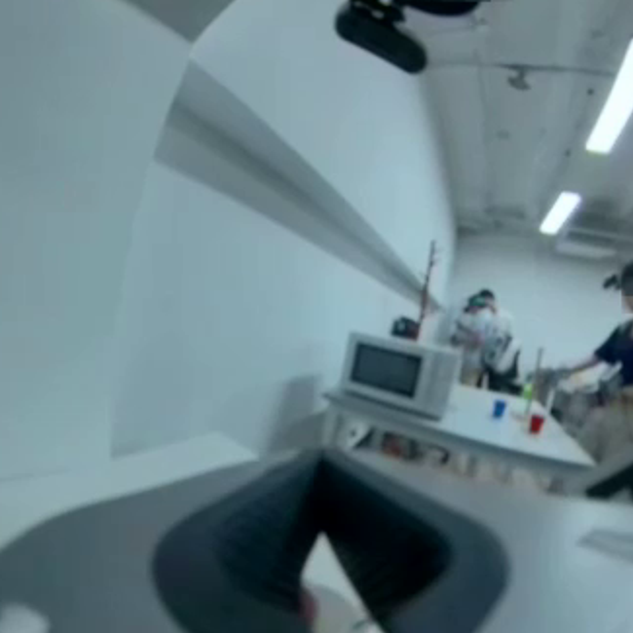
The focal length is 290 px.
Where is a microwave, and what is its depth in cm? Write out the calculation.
Position in the image: (388, 369)
Edges: (344, 361), (453, 385)
Apparent size = sqrt((453 - 344)**2 + (385 - 361)**2) = 112 px
Real size ~ 40.4 cm
Distance = focal length * real size / apparent size = 290 * 40.4 / 112 = 104.6 cm
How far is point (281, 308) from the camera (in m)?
1.027
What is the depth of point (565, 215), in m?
3.100
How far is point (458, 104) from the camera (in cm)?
215.0
